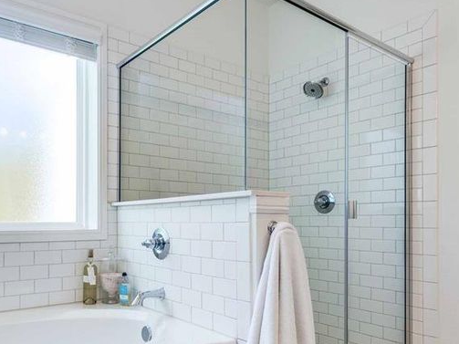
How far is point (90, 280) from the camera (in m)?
2.20
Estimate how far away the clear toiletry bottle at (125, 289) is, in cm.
216.2
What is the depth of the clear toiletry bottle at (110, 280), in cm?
221.1
